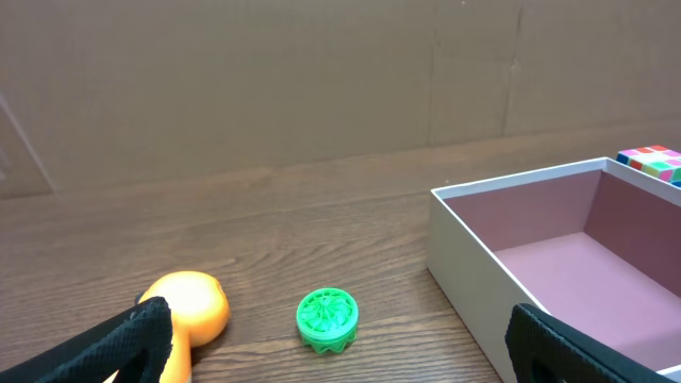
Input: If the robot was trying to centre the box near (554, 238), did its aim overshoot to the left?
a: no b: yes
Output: b
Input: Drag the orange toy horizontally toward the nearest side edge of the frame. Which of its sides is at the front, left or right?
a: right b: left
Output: b
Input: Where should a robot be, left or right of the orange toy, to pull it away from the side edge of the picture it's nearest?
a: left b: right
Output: b
